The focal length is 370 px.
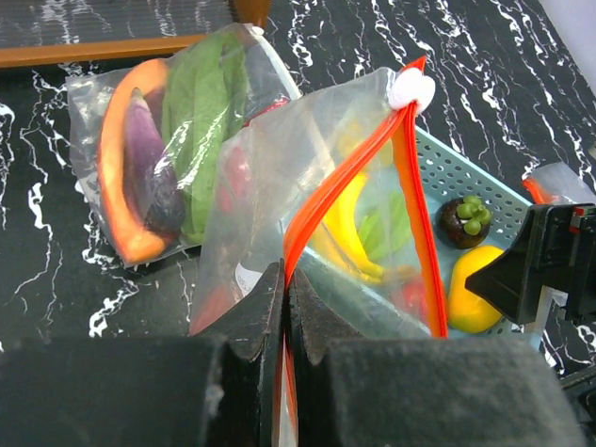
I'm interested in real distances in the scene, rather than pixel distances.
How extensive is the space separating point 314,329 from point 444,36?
0.693m

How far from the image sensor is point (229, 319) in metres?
0.089

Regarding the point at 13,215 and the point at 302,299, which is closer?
the point at 302,299

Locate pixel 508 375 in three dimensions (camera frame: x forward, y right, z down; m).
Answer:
(0.031, 0.018, 0.013)

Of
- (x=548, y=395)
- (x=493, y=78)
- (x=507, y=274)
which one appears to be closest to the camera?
(x=548, y=395)

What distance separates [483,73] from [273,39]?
0.359m

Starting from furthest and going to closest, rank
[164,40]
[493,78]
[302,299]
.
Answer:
1. [493,78]
2. [164,40]
3. [302,299]

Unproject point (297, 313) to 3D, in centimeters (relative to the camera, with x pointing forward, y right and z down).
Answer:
(9.4, 0.0, 2.3)

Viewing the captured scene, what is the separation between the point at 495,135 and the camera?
0.581 meters

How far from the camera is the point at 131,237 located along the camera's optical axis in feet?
1.134

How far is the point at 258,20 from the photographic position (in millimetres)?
471

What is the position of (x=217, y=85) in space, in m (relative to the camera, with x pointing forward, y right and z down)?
(0.411, -0.091, -0.155)

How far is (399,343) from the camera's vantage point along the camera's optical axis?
0.108ft

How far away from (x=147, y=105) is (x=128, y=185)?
9.7 centimetres

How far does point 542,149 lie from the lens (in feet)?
1.955

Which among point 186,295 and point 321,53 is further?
point 321,53

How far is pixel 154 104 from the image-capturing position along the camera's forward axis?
406 millimetres

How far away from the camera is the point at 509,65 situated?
0.648 m

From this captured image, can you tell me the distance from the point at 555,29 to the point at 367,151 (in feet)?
2.713

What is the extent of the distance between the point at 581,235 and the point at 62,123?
52.3 cm

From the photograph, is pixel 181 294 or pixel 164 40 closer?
pixel 181 294

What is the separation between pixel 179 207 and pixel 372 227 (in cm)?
19.9

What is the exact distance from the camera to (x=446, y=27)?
0.641 m
